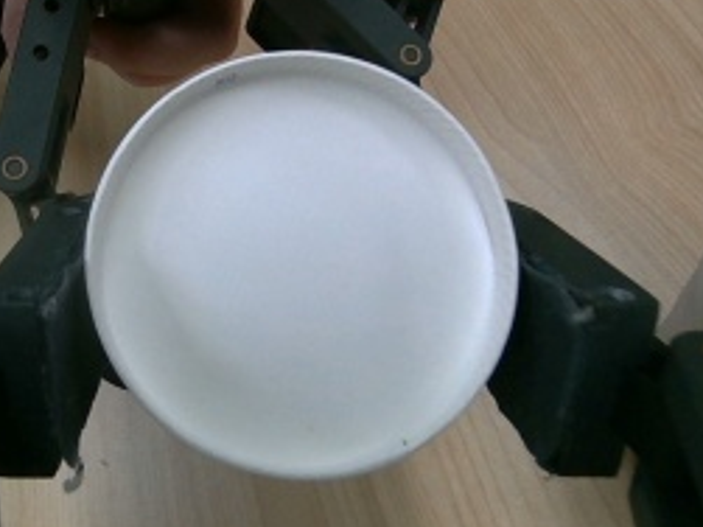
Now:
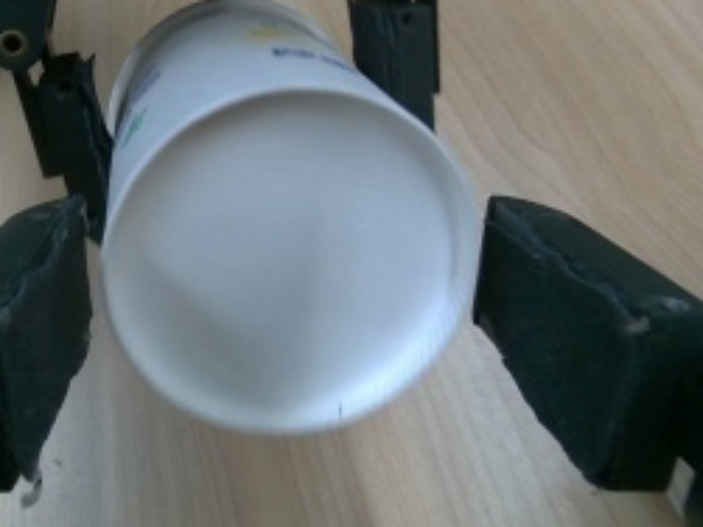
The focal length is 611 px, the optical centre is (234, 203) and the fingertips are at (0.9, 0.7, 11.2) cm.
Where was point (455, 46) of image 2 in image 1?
[443, 41]
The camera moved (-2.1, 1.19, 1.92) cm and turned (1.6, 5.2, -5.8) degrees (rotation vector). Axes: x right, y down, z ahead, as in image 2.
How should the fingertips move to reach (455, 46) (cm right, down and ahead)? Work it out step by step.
Same point in image 1: (443, 41)
Lens distortion: small
Corrected for the turn = (443, 41) rotated by (-1.6, -5.2, 5.8) degrees = (395, 82)
Disparity in x = 395 - 455 = -60 px
Pixels from centre = 395 - 234 = 161 px
Depth = (focal length · move right - pixels from centre · move ahead) / disparity = (611 · (-2.1) - 161 · 1.92) / (-60) = (-1283.1 - 309.12) / (-60) = -1592.22 / (-60) = 26.5 cm
Right of the camera = (x - centre x) · depth / focal length = (455 - 234) · 26.5 / 611 = 9.6 cm
Down from the camera = (y - centre y) · depth / focal length = (46 - 203) · 26.5 / 611 = -6.8 cm
Offset = (right, down, depth) - fingertips = (9.6, -6.8, 26.5) - (0.9, 0.7, 11.2) = (8.7, -7.5, 15.3) cm
Between the fingers? no
